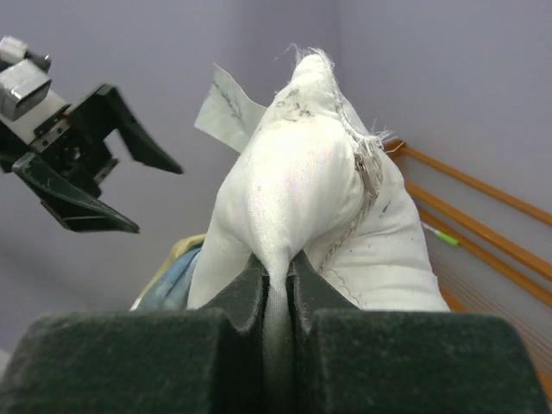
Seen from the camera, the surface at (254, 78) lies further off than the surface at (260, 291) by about 0.646m.
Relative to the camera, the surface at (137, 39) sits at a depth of 0.614m.
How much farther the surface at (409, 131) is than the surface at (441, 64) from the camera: 0.130m.
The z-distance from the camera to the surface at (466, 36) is 0.503m.
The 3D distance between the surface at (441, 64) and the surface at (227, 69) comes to 0.409m.
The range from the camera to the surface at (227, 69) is 0.703m.
